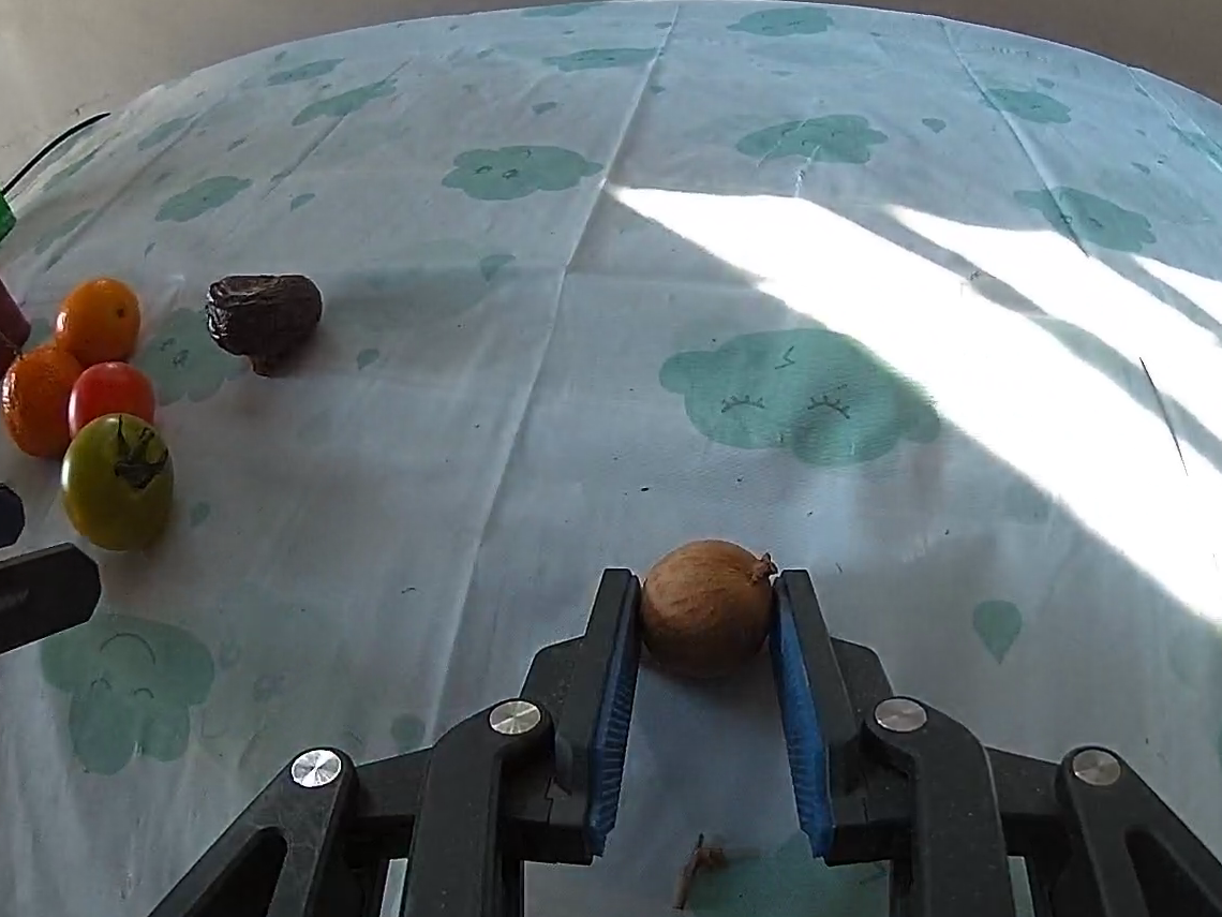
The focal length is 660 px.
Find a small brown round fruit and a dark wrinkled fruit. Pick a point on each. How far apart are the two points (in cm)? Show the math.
Small brown round fruit: at (703, 593), depth ≈ 10.7 cm
Dark wrinkled fruit: at (263, 318), depth ≈ 15.8 cm
Offset across the image ≈ 13.9 cm
Depth offset = 15.8 - 10.7 = 5.1 cm
Distance = √(offset across the image² + depth offset²) = √(13.9² + 5.1²) = 14.8 cm
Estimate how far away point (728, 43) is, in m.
0.336
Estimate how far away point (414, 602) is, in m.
0.128
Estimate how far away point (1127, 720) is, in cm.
10.8
